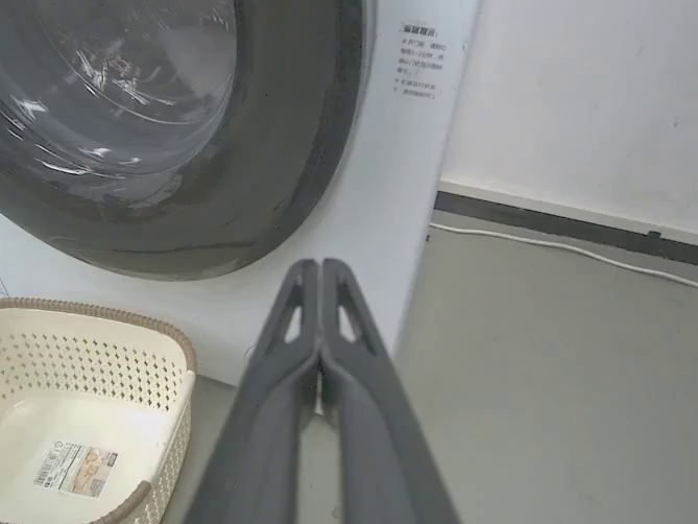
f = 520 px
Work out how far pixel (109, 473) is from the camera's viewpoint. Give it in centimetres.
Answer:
Pixel (109, 473) sits about 57.2 centimetres away.
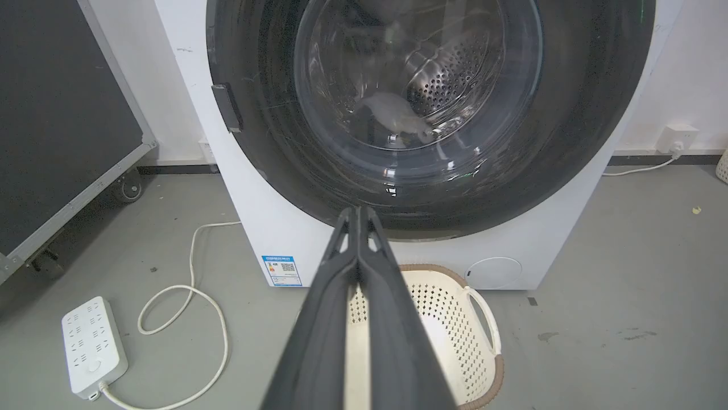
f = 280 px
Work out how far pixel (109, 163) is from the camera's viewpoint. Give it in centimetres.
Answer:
Pixel (109, 163) sits about 89.7 centimetres away.
